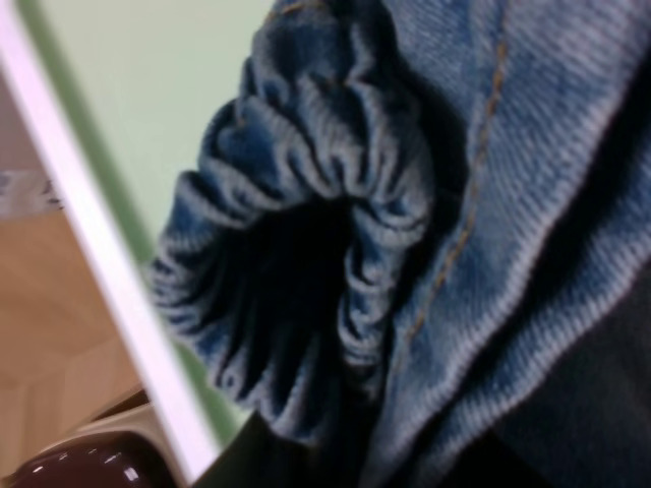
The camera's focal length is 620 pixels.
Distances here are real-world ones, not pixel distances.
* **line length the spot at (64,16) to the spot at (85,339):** 110.2 cm
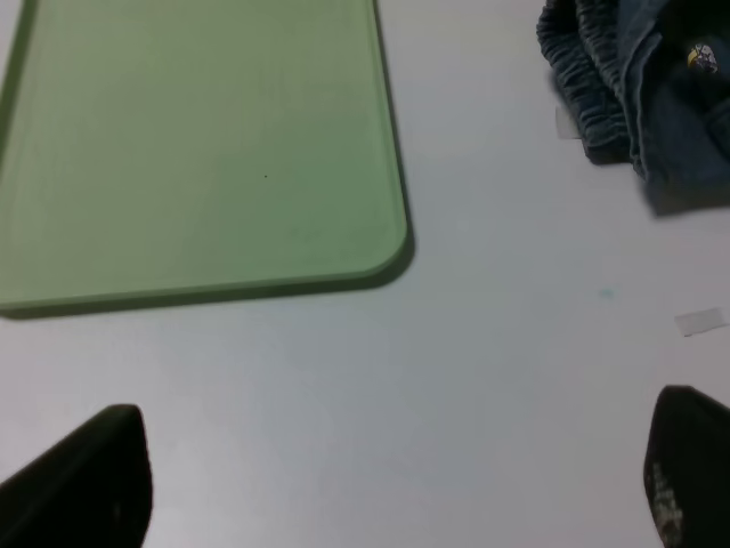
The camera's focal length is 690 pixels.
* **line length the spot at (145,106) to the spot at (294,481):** 26.7 cm
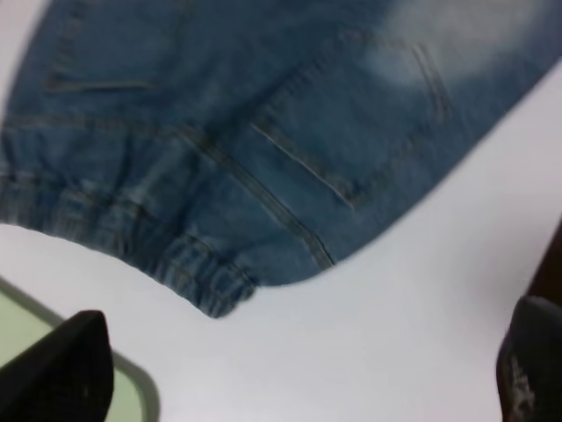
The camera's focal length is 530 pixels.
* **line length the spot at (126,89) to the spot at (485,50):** 29.6 cm
